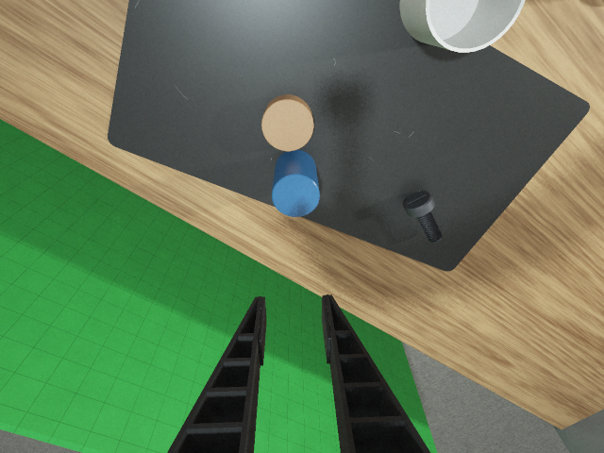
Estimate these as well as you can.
Measured sideways from the fingers, the position of the bolt is 167mm to the right.
I can touch the cylinder at pixel (287, 123) with my fingertips by moving 3mm to the left, 18mm up and 285mm forward.
The cylinder at pixel (295, 184) lies ahead of the gripper tips, along the gripper axis, by 236mm.
The surface at (475, 61) lies to the gripper's right.
Distance from the claw tips to the surface at (405, 101) is estimated at 339mm.
The vertical component of the surface at (475, 61)'s offset from the gripper axis, in the wrist image, is 80mm up.
Relative to the gripper, the surface at (114, 56) is on the left.
